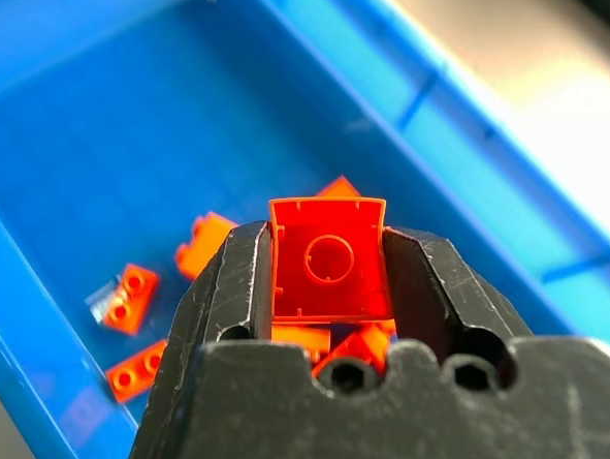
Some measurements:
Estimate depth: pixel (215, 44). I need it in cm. around 24.4cm
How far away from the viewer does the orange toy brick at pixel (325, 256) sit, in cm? around 11.1cm
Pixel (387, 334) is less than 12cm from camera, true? no
